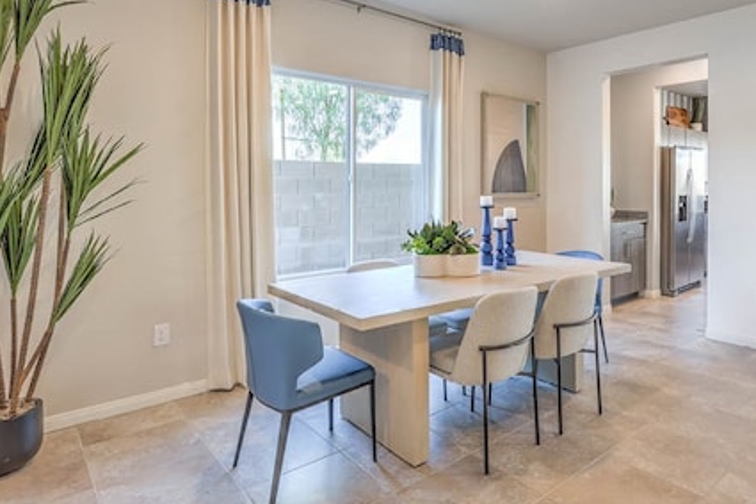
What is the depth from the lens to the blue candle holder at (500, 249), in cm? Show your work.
Edges: (501, 228), (500, 270)
Actual size across the line of sight ~ 25.4 cm
Size in the image = sqrt((501 - 500)**2 + (270 - 228)**2) = 42 px
Focal length ~ 520 px
Depth = focal length * actual size / size in the image = 520 * 25.4 / 42 = 314.5 cm
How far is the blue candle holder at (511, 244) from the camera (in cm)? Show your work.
Edges: (511, 217), (511, 266)
Actual size across the line of sight ~ 30.6 cm
Size in the image = 266 - 217 = 49 px
Depth = focal length * actual size / size in the image = 520 * 30.6 / 49 = 324.7 cm
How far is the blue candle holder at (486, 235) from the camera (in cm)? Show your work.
Edges: (486, 205), (486, 266)
Actual size across the line of sight ~ 38.0 cm
Size in the image = 266 - 205 = 61 px
Depth = focal length * actual size / size in the image = 520 * 38.0 / 61 = 323.9 cm
